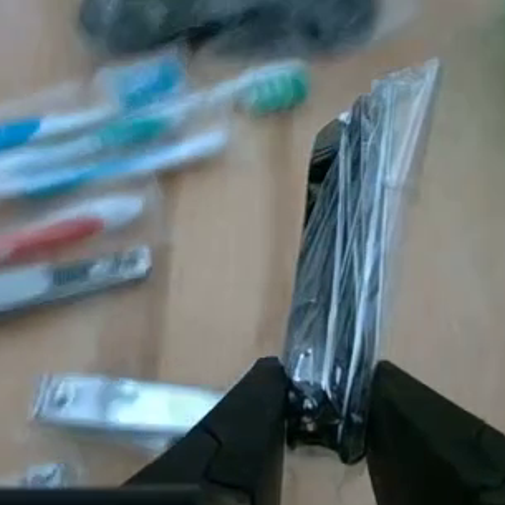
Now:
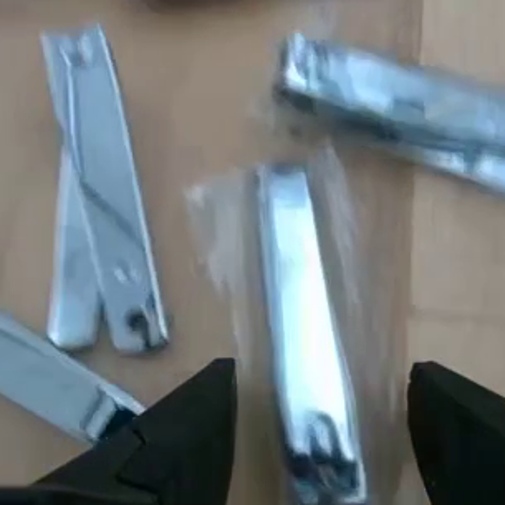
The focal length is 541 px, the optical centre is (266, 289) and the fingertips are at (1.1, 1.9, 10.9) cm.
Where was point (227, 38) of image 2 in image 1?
[14, 356]
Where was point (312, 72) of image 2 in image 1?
[61, 402]
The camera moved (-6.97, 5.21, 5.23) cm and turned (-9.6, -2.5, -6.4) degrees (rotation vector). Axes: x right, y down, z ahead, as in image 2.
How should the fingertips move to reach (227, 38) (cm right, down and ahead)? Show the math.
Same point in image 1: (14, 356)
Lens distortion: small
Without the rotation = (14, 356) rotated by (9.6, 2.5, 6.4) degrees = (42, 238)
Disparity in y = 238 − 38 = 200 px
Pixels from centre = 238 − 289 = -51 px
Depth = (focal length × move down − pixels from centre × move ahead) / disparity = (541 × 5.21 − (-51) × 5.23) / 200 = (2818.61 − (-266.73)) / 200 = 3085.34 / 200 = 15.4 cm
Right of the camera = (x − centre x) × depth / focal length = (227 − 266) × 15.4 / 541 = -1.1 cm
Down from the camera = (y − centre y) × depth / focal length = (38 − 289) × 15.4 / 541 = -7.1 cm
From the fingertips = (right, down, depth) − fingertips = (-1.1, -7.1, 15.4) − (1.1, 1.9, 10.9) = (-2.2, -9.0, 4.5) cm
Would the fingertips close on that exact spot? no
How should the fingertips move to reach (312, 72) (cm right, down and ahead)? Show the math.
Same point in image 1: (61, 402)
Lens distortion: small
Without the rotation = (61, 402) rotated by (9.6, 2.5, 6.4) degrees = (85, 288)
Disparity in x = 85 − 312 = -227 px
Pixels from centre = 85 − 266 = -181 px
Depth = (focal length × move right − pixels from centre × move ahead) / disparity = (541 × (-6.97) − (-181) × 5.23) / (-227) = (-3770.77 − (-946.63)) / (-227) = -2824.14 / (-227) = 12.4 cm
Right of the camera = (x − centre x) × depth / focal length = (312 − 266) × 12.4 / 541 = 1.1 cm
Down from the camera = (y − centre y) × depth / focal length = (72 − 289) × 12.4 / 541 = -5.0 cm
From the fingertips = (right, down, depth) − fingertips = (1.1, -5.0, 12.4) − (1.1, 1.9, 10.9) = (0.0, -6.9, 1.5) cm
Would the fingertips close on that exact spot? no
